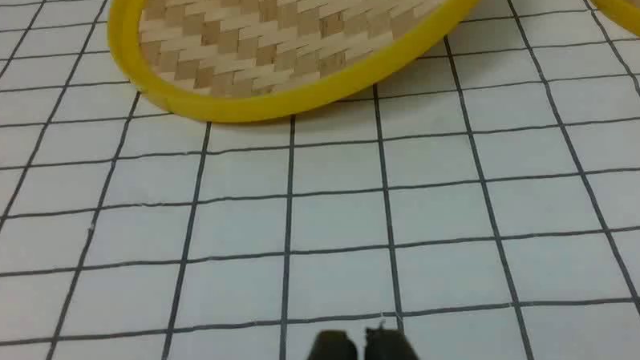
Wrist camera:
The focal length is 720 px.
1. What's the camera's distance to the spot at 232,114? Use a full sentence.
From where the picture was taken, the spot at 232,114 is about 389 mm away.
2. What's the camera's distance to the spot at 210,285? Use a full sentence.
From where the picture was taken, the spot at 210,285 is about 313 mm away.
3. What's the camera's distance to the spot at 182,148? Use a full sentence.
From where the picture was taken, the spot at 182,148 is about 390 mm away.
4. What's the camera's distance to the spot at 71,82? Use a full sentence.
From where the picture was taken, the spot at 71,82 is about 452 mm away.
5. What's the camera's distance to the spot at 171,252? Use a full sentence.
From where the picture was taken, the spot at 171,252 is about 330 mm away.
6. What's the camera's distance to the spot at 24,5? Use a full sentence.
From where the picture was taken, the spot at 24,5 is about 540 mm away.
